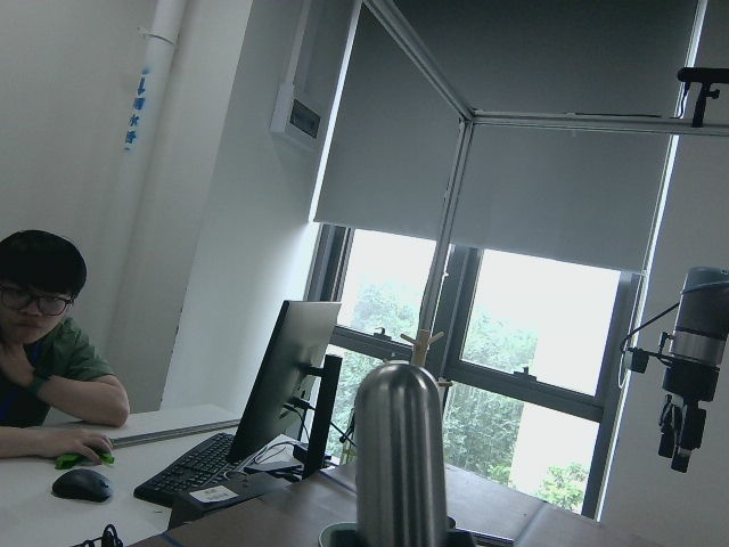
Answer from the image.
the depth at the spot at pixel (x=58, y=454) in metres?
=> 1.088
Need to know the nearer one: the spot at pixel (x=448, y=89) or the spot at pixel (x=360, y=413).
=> spot at pixel (x=360, y=413)
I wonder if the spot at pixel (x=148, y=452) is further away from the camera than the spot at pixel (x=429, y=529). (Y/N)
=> Y.
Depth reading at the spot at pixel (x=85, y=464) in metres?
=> 1.098
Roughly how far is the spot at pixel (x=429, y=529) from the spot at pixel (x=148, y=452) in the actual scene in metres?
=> 1.263
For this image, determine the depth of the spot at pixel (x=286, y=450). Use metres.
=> 1.358
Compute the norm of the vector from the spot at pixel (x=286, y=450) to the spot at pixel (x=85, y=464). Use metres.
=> 0.463
